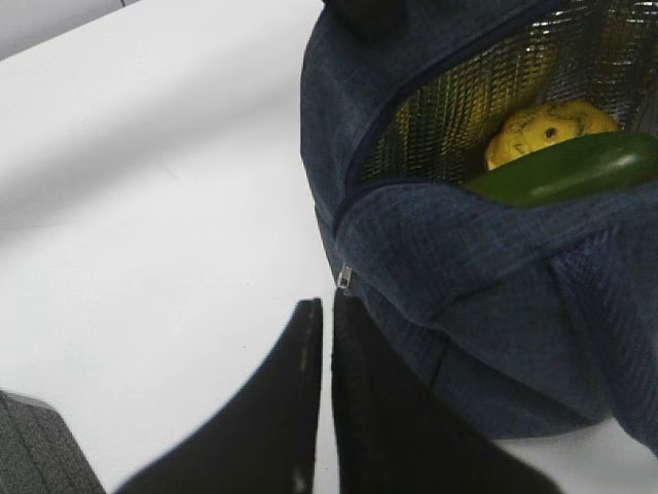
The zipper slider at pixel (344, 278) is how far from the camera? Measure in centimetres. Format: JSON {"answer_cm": 25.8}
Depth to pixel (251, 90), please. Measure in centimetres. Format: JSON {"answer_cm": 51.8}
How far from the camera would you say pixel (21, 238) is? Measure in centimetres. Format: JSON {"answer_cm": 41.4}
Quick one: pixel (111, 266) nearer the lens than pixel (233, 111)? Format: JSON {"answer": true}
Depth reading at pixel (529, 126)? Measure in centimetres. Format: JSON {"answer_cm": 30.6}
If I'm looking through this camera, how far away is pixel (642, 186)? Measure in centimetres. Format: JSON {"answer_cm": 13.2}
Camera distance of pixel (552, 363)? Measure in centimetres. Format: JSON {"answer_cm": 15.6}
